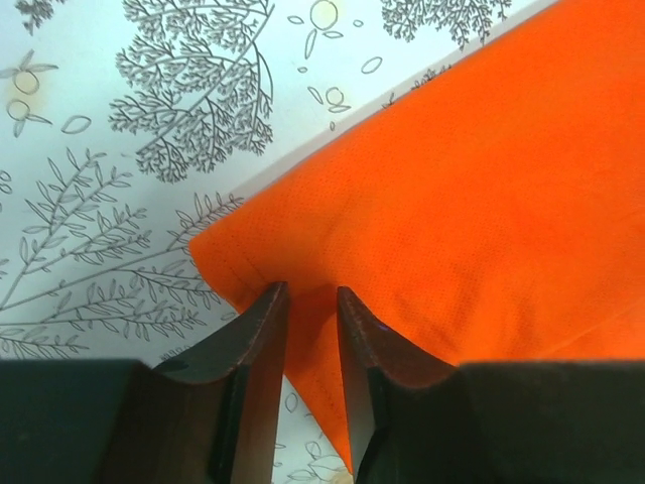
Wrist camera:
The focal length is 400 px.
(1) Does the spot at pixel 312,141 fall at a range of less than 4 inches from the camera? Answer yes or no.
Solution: no
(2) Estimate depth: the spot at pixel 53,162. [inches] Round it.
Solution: Close to 5 inches.
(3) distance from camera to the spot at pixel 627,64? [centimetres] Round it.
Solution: That's 15 centimetres.
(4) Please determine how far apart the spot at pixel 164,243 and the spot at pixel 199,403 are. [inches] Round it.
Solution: Roughly 4 inches.
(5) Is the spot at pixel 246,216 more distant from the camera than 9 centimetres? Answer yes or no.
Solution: yes
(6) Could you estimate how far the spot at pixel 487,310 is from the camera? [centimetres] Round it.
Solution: I'd estimate 16 centimetres.
